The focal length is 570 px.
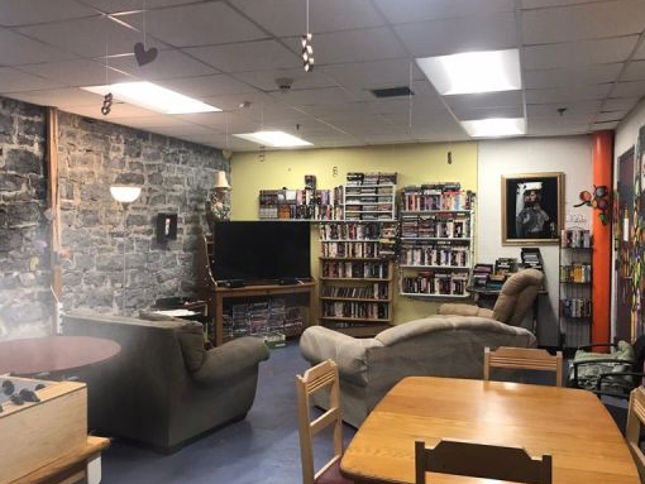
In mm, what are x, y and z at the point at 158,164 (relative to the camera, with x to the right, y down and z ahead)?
(-1931, -909, 6673)

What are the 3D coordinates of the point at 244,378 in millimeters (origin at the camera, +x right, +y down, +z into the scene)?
(-578, 1015, 4210)

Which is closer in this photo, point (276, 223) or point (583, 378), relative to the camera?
point (583, 378)

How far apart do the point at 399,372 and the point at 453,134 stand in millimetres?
3699

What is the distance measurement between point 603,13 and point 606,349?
4524mm

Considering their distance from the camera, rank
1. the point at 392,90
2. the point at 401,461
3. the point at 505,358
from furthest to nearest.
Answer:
the point at 392,90, the point at 505,358, the point at 401,461

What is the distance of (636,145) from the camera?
4.98m

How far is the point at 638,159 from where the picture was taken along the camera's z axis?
4.87 metres

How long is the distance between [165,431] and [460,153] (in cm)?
520

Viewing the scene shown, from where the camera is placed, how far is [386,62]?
3789 millimetres

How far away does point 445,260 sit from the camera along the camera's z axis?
23.9 feet

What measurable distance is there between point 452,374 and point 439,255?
3.34 meters

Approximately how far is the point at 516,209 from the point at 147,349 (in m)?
5.06

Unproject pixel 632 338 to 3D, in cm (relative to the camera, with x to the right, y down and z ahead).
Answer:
(271, 84, 503)

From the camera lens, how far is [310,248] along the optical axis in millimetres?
7849

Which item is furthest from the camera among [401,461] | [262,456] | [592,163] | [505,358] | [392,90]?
[592,163]

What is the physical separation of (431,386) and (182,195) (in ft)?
16.8

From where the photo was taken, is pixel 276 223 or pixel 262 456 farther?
pixel 276 223

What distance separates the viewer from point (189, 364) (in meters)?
3.65

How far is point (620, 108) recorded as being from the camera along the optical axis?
5.20m

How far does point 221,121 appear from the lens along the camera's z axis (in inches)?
230

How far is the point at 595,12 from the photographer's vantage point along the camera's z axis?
9.48 ft
